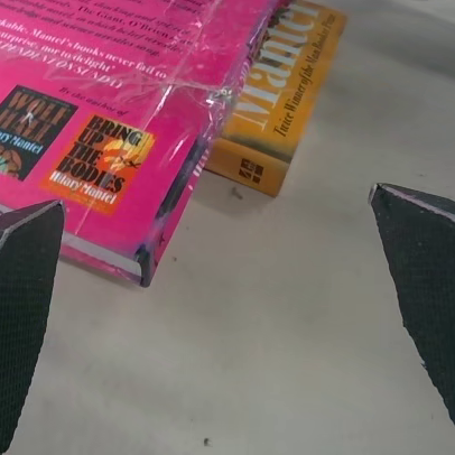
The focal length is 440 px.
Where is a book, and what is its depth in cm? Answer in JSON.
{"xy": [252, 152], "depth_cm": 18.9}
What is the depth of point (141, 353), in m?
0.161
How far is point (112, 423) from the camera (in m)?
0.148
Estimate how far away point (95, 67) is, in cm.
19.5
